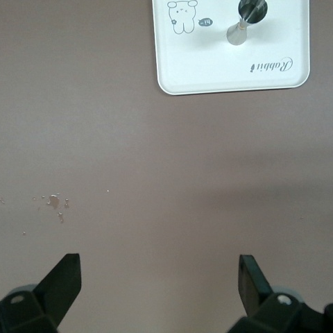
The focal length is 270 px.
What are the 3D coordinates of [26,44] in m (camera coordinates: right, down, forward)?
(-0.283, -0.248, 0.554)

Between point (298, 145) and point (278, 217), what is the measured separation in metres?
0.161

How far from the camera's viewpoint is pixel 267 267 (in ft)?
1.927

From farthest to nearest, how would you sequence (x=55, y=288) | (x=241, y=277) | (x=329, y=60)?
(x=329, y=60) > (x=241, y=277) > (x=55, y=288)

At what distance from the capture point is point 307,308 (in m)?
0.105

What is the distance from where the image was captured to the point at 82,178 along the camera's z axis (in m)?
0.582

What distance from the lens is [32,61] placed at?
558mm

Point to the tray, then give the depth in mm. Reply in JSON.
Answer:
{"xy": [233, 69], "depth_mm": 543}

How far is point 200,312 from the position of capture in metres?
0.605

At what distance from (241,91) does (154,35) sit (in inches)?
8.18

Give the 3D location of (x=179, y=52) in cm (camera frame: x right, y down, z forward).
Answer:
(2.8, -22.9, 54.4)

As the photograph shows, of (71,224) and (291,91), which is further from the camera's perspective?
(71,224)

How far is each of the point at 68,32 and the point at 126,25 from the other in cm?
11.9

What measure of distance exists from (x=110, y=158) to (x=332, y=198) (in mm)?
485

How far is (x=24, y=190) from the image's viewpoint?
0.590 meters

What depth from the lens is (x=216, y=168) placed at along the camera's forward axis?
1.865 feet

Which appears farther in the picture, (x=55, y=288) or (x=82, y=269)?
(x=82, y=269)

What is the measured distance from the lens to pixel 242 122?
0.556 metres
